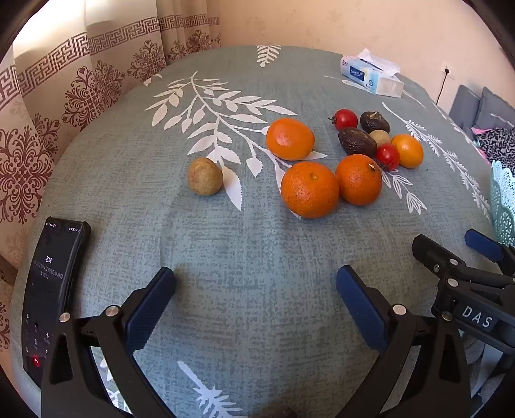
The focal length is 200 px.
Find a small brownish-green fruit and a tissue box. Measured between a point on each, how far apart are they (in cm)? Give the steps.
Small brownish-green fruit: at (204, 174), depth ≈ 13.0 cm
Tissue box: at (358, 70), depth ≈ 28.5 cm
Difference in the image plane ≈ 36.0 cm
Depth difference = 28.5 - 13.0 = 15.5 cm
Total distance = √(difference in the image plane² + depth difference²) = √(36.0² + 15.5²) = 39.2 cm
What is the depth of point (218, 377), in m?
0.075
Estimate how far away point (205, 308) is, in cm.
9.8
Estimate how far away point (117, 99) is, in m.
0.354
